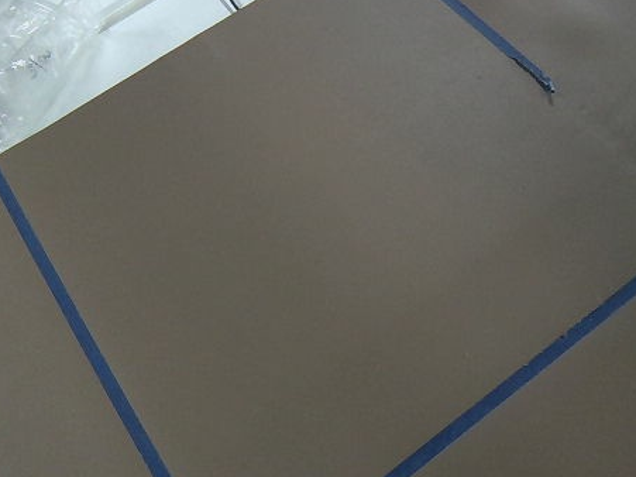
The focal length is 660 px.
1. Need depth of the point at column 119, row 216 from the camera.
51.6 cm
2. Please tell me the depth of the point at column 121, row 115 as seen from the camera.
55.8 cm
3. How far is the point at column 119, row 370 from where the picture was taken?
46.2 cm
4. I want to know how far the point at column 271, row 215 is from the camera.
49.8 cm
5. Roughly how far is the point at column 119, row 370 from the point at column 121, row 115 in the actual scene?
21.8 cm
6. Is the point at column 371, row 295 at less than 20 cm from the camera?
no
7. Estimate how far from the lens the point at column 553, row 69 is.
51.9 cm
